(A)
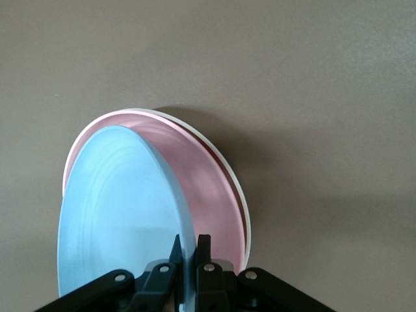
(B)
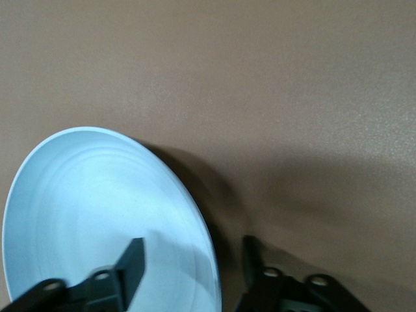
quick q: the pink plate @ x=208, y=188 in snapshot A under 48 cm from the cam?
Yes.
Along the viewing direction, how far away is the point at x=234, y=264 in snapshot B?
15.6 cm.
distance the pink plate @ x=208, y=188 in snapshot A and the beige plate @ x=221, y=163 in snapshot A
2.3 cm.
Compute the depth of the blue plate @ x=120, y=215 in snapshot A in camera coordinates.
20.7 cm.
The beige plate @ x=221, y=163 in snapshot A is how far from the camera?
19.4 cm.
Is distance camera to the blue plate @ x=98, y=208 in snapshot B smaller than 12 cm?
No.
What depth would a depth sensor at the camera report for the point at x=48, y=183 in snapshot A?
29.8 cm.
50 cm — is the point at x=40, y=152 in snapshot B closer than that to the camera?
Yes.
